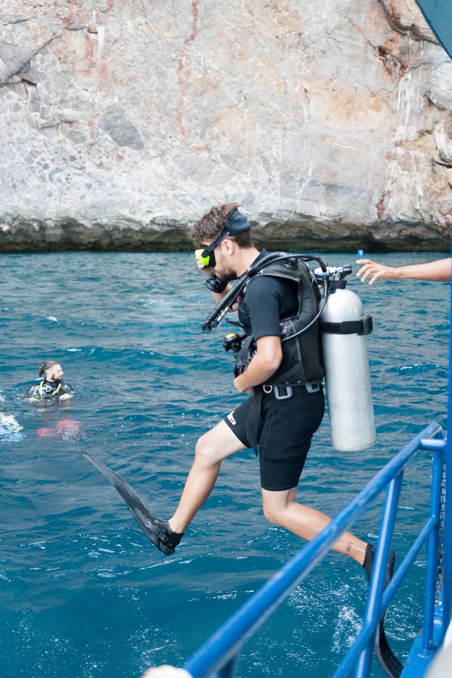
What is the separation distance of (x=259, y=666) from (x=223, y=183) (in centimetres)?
1957

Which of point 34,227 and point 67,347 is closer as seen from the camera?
point 67,347

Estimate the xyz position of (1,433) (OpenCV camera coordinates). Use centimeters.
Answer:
(-225, 95, 704)

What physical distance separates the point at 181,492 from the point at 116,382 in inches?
136

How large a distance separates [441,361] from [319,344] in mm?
6444

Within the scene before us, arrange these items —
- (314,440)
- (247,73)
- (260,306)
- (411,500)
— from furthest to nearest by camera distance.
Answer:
(247,73) → (314,440) → (411,500) → (260,306)

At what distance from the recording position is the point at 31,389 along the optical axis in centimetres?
794

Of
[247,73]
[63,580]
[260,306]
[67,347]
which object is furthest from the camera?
[247,73]

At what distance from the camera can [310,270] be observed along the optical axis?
3409 millimetres

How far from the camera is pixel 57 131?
21.4m

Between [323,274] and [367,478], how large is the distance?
112 inches

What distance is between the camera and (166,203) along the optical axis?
21.6 meters

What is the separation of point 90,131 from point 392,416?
16.9m

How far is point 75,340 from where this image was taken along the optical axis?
10821 mm

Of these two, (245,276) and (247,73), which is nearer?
(245,276)

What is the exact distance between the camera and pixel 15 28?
20728mm

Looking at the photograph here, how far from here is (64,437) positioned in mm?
6865

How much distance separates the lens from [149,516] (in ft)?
12.3

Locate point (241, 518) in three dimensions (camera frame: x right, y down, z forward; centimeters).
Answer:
(11, 129, 504)

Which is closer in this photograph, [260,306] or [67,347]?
[260,306]

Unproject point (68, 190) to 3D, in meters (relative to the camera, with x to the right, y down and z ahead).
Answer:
(-4.82, -4.54, 21.50)

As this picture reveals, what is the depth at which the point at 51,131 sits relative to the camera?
21380 millimetres

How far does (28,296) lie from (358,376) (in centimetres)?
1168
